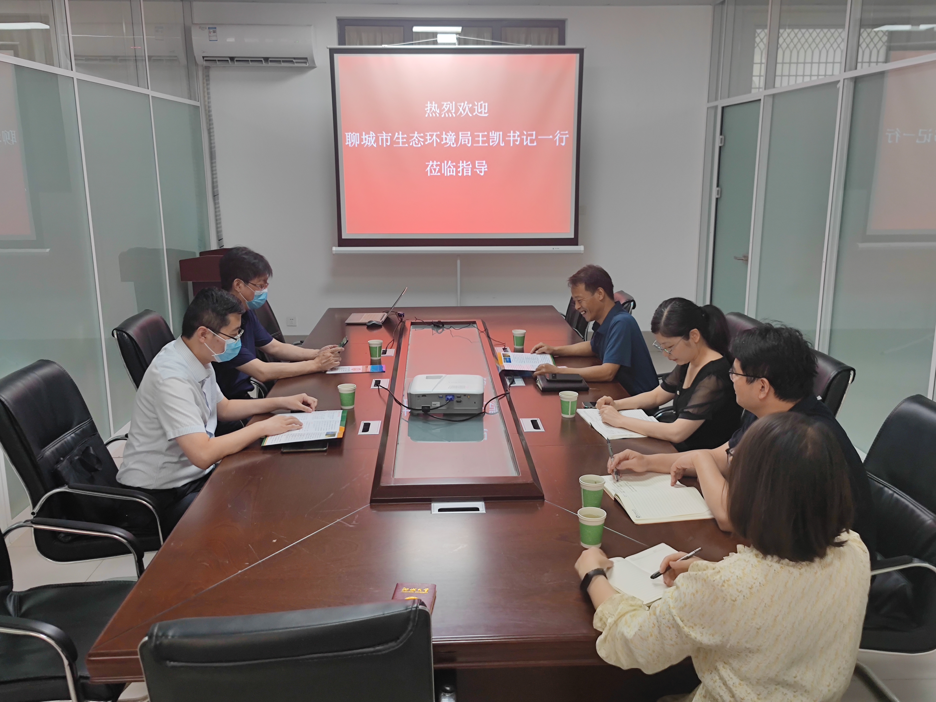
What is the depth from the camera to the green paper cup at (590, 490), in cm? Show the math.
Edge pixels: (591, 474), (592, 506)
True size parallel to the image plane: about 8.8 cm
Apparent size = sqrt((592 - 591)^2 + (506 - 474)^2) = 32 px
Focal length: about 1030 px
Depth = focal length * true size / apparent size = 1030 * 8.8 / 32 = 283.2 cm
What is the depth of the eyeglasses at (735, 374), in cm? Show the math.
Edge pixels: (728, 370), (759, 378)
True size parallel to the image plane: about 8.6 cm
Apparent size = sqrt((759 - 728)^2 + (378 - 370)^2) = 32 px
Depth = focal length * true size / apparent size = 1030 * 8.6 / 32 = 276.8 cm
